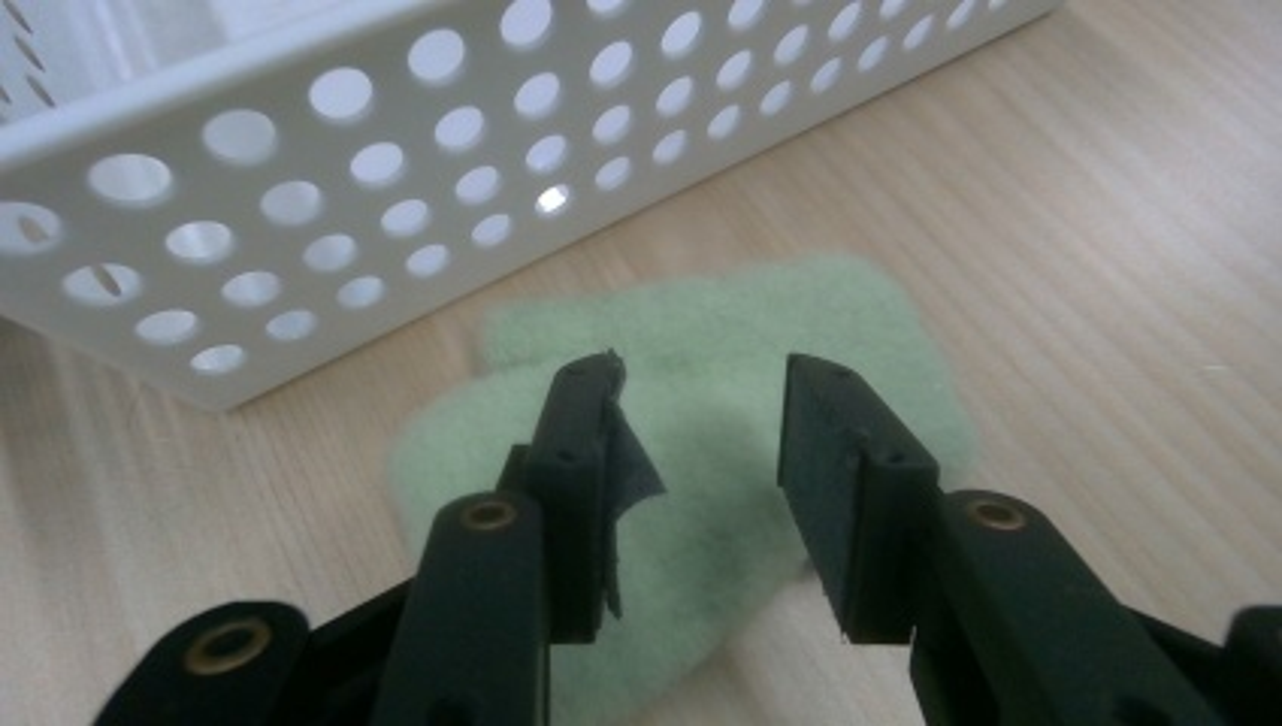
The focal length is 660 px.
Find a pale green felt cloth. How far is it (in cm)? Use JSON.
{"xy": [727, 337], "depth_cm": 15.3}
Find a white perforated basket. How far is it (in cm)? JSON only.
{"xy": [306, 198], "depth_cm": 10.5}
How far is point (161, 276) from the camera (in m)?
0.103
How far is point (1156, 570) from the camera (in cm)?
13.6
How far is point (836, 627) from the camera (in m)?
0.131
